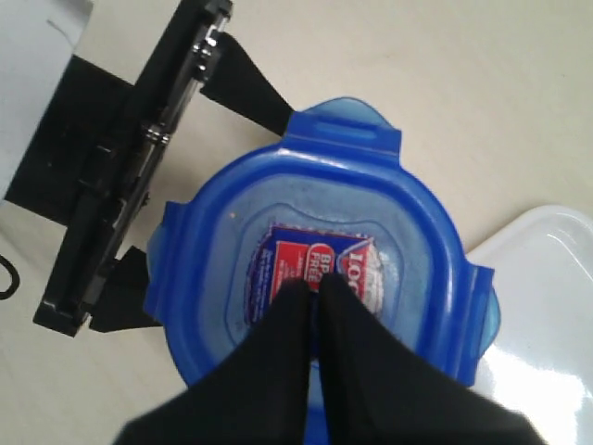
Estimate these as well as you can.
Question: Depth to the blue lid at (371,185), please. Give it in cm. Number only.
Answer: 12.2

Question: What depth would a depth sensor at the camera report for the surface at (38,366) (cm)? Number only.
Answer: 31.0

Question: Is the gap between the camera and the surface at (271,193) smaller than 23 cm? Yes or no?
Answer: yes

